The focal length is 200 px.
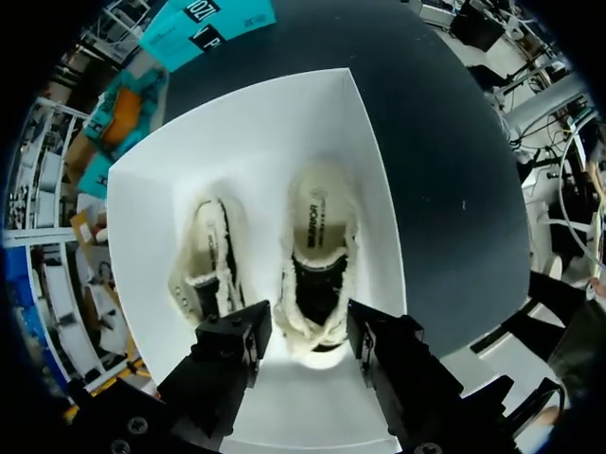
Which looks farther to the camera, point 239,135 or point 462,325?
point 462,325

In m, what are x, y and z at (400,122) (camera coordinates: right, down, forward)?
(0.139, -0.169, 0.249)

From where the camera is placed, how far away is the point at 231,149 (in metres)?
0.235

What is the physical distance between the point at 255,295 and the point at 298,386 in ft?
0.555

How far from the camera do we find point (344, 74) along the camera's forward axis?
0.406 ft

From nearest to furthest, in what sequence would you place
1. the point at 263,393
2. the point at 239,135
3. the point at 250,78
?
the point at 239,135, the point at 263,393, the point at 250,78

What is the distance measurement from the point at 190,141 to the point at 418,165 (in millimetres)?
301

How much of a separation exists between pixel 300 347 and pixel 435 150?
330mm

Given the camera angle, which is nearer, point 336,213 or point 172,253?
point 336,213

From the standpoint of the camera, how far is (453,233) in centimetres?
24.7

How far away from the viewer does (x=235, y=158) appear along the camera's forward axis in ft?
0.863

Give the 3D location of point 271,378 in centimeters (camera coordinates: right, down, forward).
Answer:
(-6.4, 24.6, 26.9)

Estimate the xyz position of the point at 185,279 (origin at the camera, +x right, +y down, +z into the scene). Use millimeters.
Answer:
(-150, 56, 204)

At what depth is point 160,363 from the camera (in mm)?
165

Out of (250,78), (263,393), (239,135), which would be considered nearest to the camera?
(239,135)

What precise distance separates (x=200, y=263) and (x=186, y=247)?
0.102 feet

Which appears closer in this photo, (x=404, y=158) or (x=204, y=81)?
(x=404, y=158)

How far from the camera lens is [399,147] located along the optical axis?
0.825 feet

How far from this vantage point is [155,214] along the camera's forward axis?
9.27 inches

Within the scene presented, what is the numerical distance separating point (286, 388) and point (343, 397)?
94 millimetres

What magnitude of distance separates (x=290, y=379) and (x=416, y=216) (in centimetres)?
32.2

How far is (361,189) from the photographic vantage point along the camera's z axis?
227mm

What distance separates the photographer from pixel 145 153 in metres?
0.163
